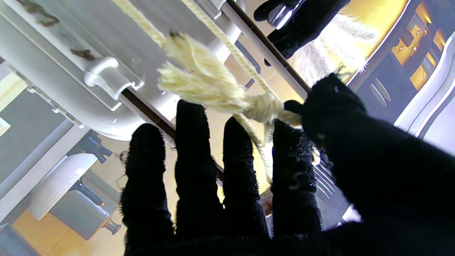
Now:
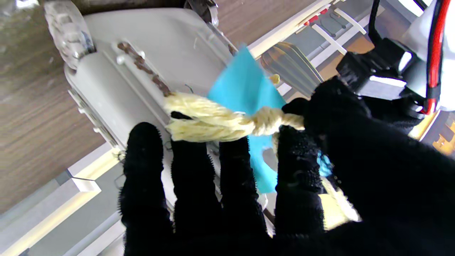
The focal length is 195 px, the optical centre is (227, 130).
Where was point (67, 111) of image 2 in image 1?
out of view
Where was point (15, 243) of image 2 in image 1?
out of view
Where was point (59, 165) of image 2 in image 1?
out of view
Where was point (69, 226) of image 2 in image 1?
out of view
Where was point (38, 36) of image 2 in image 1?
out of view
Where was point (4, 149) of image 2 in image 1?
out of view
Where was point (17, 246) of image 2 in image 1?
out of view
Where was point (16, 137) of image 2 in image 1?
out of view
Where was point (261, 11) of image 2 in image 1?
out of view
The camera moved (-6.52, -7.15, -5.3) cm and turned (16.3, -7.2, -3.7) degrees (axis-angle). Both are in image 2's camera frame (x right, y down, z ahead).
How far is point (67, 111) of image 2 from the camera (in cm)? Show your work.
Match in image 1: out of view, so can't triangulate
Estimated depth ~ 29.9 cm
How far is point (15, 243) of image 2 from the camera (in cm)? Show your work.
Match in image 1: out of view, so can't triangulate
Estimated depth ~ 38.7 cm
